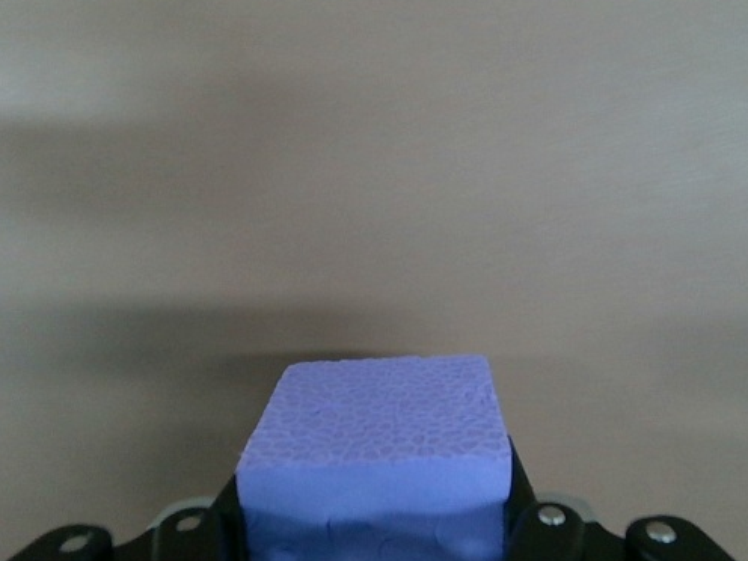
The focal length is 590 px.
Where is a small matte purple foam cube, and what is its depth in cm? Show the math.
Pixel: (376, 468)
Opposite edges: (239, 484), (510, 478)
Span in the image = √((510 − 239)² + (484 − 478)²) = 271 px
True span ≈ 5.8 cm
Distance = focal length × true span / span in the image = 590 × 5.8 / 271 = 12.6 cm
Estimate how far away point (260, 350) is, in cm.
24.9
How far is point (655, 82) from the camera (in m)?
0.240
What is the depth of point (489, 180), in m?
0.244
